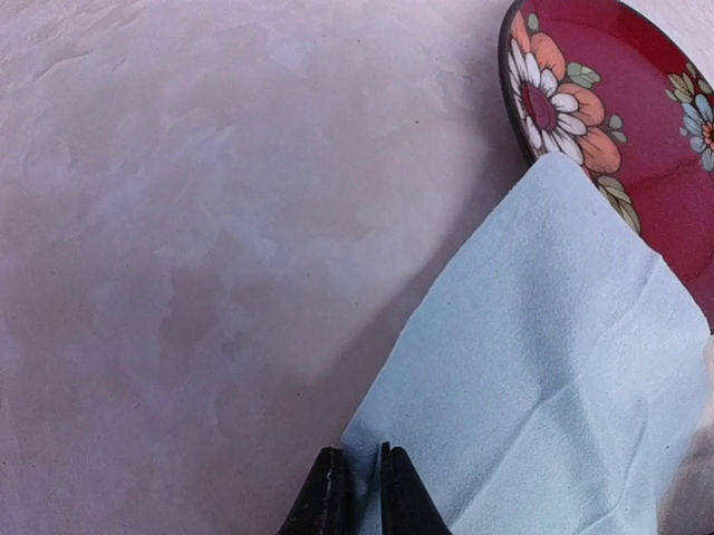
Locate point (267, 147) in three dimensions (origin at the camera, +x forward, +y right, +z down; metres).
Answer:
(0.111, -0.027, -0.036)

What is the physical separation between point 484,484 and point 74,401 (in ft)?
0.397

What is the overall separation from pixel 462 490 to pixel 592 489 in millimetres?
48

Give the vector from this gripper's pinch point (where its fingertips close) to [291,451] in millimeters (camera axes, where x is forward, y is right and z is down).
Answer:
(1, -19, -2)

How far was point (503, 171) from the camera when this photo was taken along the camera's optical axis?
121 mm

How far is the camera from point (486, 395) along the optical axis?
10.3 centimetres

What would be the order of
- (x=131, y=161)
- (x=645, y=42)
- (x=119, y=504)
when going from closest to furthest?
(x=119, y=504) → (x=131, y=161) → (x=645, y=42)

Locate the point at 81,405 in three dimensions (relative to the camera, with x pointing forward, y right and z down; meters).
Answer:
(0.089, -0.079, 0.039)

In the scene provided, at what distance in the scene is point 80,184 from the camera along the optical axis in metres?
0.101

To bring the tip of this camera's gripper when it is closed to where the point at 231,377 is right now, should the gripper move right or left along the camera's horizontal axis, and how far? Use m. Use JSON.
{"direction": "left", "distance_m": 0.035}

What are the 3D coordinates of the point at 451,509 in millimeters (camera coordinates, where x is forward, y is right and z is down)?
(96, 27, 69)

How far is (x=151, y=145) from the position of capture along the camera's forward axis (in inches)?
4.19

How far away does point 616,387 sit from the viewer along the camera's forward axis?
0.334 ft

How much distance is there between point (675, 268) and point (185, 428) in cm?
17.5

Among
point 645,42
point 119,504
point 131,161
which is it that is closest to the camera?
point 119,504

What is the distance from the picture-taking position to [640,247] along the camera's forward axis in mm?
102

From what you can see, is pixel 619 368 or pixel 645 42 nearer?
pixel 619 368

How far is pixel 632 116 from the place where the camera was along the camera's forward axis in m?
0.129

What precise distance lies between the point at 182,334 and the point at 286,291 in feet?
0.101

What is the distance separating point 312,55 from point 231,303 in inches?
3.39

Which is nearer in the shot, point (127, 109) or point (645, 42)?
point (127, 109)

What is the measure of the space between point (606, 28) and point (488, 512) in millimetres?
203

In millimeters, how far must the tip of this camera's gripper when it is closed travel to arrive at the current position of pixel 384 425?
12

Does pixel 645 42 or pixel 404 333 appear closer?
pixel 404 333

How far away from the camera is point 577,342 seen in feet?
0.324

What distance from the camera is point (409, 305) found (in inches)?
4.23

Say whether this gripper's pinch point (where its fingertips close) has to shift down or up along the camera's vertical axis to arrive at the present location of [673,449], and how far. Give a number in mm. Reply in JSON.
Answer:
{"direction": "down", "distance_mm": 22}
